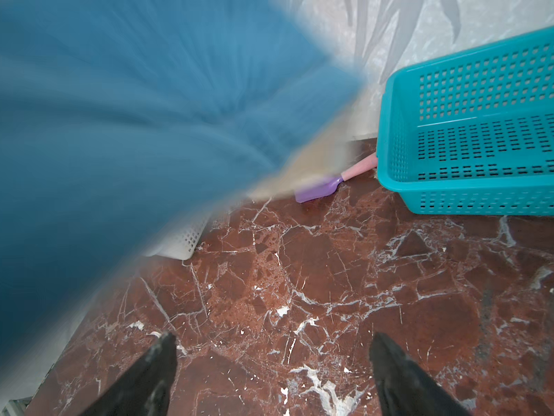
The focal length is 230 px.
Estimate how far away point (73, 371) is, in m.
0.520
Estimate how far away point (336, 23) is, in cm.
40.5
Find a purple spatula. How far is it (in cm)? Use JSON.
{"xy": [326, 188], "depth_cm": 46.8}
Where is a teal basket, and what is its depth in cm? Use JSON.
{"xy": [494, 130], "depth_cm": 39.3}
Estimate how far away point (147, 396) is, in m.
0.073
